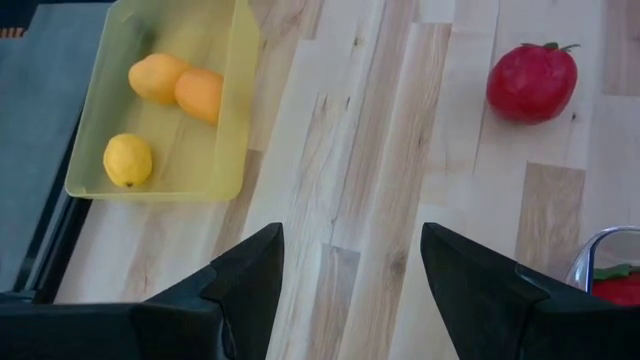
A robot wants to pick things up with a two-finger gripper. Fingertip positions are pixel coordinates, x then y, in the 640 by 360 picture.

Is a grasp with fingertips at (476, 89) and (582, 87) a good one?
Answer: Yes

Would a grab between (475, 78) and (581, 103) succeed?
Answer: Yes

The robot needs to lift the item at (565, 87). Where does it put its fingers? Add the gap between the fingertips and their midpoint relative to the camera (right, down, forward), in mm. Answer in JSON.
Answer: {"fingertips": [[478, 70], [579, 110]], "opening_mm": 87, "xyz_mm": [177, -82, 279]}

